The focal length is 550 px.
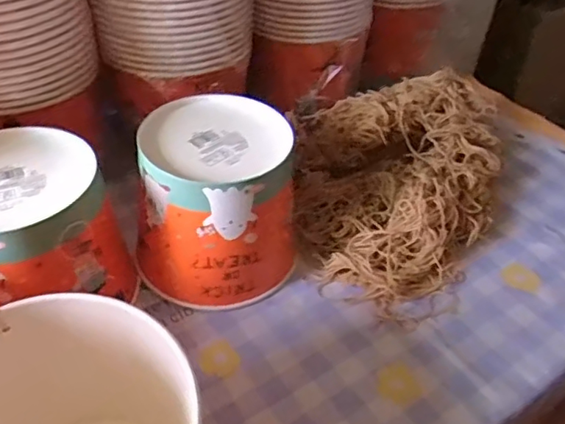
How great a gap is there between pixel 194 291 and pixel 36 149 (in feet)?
0.594

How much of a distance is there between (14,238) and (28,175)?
7.5cm

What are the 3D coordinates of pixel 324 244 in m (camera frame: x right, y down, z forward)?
(0.042, 0.033, 0.554)

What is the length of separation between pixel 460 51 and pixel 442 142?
0.831ft

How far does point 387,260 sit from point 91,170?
274mm

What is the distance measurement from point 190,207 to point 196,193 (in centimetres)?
1.6

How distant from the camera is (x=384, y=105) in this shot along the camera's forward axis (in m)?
0.630

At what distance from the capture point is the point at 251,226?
0.463 m

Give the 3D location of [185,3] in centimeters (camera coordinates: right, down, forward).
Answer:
(-8.7, -18.8, 49.7)

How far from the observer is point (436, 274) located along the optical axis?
53.3 cm

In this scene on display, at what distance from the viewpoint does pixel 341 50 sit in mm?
626

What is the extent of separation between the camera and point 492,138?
643 millimetres

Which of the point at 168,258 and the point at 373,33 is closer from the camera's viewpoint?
the point at 168,258

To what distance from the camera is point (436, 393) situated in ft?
1.451

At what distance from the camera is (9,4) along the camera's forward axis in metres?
0.451

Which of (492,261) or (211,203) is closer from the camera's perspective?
(211,203)

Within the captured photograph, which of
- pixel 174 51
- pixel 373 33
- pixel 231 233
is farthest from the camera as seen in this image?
pixel 373 33

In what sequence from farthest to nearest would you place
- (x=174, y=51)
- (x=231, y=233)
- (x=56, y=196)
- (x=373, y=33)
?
(x=373, y=33), (x=174, y=51), (x=231, y=233), (x=56, y=196)

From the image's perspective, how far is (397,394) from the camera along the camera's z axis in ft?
1.440

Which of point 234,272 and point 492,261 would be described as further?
point 492,261

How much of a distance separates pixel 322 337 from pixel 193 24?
12.09 inches

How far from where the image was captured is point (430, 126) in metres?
0.642

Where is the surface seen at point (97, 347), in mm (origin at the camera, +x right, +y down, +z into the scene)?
(-121, 89, 361)
